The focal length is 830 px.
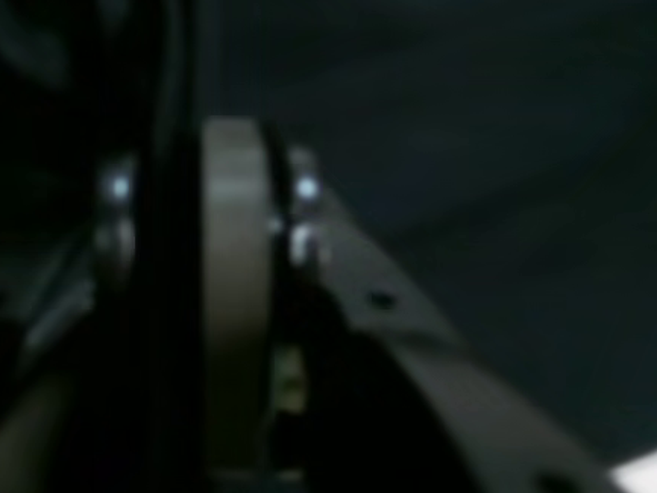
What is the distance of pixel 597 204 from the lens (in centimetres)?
19.5

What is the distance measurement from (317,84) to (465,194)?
4.0 cm

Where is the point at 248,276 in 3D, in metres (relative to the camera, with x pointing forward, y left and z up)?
(0.097, 0.010, -0.003)

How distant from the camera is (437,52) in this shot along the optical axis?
0.596 ft

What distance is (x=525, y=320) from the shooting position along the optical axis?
0.629ft

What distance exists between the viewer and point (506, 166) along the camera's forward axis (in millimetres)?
187

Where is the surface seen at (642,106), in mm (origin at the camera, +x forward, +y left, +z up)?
(197, -69, 32)

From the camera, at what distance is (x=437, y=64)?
7.16 inches

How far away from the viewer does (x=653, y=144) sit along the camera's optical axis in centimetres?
19.8

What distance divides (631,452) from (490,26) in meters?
0.10

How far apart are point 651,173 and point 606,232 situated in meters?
0.02

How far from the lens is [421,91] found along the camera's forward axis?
0.18 m

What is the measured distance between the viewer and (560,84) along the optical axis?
190mm

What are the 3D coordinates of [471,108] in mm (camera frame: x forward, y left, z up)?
(184, -30, 30)

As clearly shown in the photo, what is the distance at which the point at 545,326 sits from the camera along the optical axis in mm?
193
